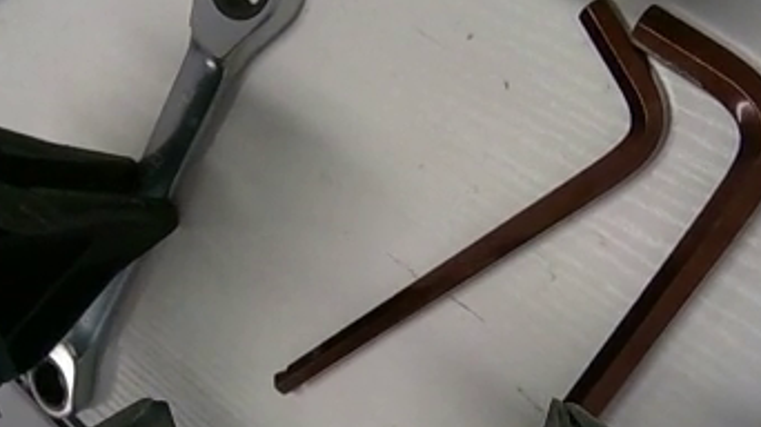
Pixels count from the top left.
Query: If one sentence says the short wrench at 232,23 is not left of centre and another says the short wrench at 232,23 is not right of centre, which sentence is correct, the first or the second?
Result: the second
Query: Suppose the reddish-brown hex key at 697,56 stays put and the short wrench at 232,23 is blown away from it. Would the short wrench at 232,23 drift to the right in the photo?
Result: no
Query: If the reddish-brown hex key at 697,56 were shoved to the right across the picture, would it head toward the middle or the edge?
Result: the edge
